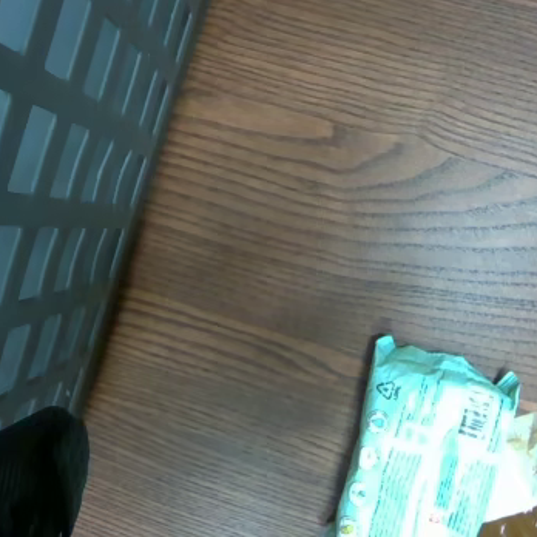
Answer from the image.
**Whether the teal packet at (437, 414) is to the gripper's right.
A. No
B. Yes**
B

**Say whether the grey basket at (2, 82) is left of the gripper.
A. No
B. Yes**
B

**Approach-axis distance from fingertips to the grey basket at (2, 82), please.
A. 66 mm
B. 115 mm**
A

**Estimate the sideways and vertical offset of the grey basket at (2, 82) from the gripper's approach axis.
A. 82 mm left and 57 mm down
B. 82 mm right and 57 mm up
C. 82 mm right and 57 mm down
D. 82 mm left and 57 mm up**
D

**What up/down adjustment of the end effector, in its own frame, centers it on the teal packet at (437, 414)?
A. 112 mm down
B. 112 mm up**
A

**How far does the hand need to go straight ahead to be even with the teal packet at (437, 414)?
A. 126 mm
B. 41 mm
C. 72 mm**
A

